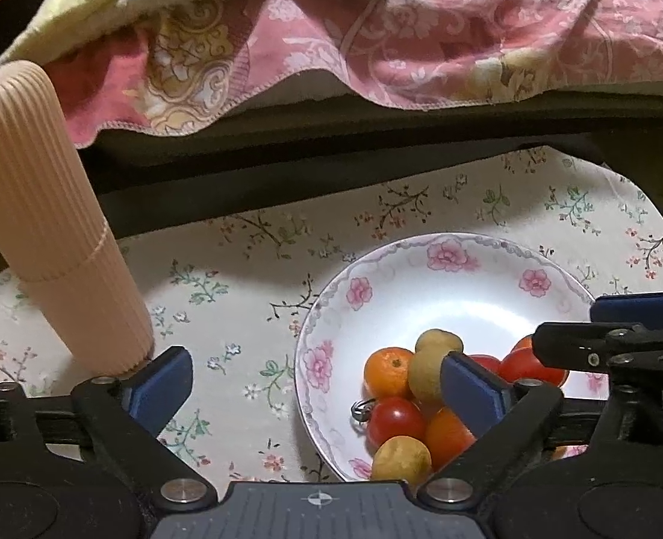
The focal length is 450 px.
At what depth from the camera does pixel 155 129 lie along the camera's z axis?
253mm

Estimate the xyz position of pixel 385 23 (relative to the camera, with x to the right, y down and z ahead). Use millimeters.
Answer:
(36, -160, 262)

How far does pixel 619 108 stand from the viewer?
34.0 centimetres

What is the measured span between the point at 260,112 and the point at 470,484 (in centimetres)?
29.2

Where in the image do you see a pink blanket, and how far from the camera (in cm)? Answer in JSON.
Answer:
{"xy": [382, 28], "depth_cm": 26.3}

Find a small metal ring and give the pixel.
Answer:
(361, 410)

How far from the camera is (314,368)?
229mm

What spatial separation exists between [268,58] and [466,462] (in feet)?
0.770

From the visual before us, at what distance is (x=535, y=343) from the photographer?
0.172 meters

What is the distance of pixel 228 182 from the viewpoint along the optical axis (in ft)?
1.004

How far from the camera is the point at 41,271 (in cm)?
18.0

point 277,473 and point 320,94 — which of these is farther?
point 320,94

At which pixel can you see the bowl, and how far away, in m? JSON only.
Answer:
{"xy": [410, 302], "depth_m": 0.274}

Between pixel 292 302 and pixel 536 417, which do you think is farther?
pixel 292 302

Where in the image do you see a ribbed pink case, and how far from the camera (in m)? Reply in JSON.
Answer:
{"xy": [44, 219], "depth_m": 0.166}

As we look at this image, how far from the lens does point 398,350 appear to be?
0.229 m

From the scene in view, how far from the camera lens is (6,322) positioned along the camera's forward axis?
0.277 m

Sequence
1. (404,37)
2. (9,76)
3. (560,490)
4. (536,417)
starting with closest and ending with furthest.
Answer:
(560,490) < (536,417) < (9,76) < (404,37)

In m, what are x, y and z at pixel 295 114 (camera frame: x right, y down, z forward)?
(-0.026, -0.111, 0.309)

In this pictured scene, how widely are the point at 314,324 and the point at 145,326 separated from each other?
10.3 cm

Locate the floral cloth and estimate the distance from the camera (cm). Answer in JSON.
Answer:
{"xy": [230, 269], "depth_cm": 31.4}

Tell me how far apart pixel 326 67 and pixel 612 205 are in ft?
0.884
